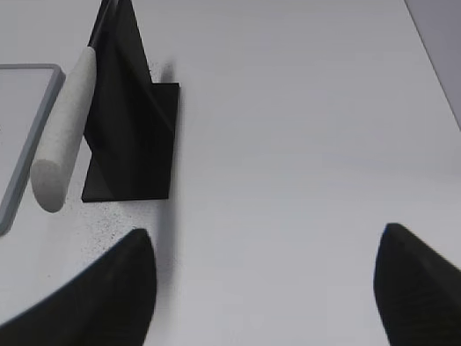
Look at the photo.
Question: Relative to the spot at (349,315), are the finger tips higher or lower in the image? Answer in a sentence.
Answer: In the image, the finger tips appear higher than the spot at (349,315).

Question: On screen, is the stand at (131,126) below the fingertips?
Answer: No.

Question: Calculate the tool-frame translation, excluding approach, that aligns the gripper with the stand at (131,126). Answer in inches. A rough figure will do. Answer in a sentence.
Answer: In the tool frame, pointing the fingers straight at the stand at (131,126) calls for a shift of 5 inches to the left and 2 inches down.

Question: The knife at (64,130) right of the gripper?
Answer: No.

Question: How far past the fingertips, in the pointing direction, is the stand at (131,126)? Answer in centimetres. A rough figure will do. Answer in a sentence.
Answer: The approach depth from the fingertips to the stand at (131,126) is about 27 centimetres.

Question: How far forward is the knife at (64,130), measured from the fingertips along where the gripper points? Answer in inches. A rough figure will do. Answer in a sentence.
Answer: Along the tool axis, the knife at (64,130) sits beyond the tool tip by 6 inches.

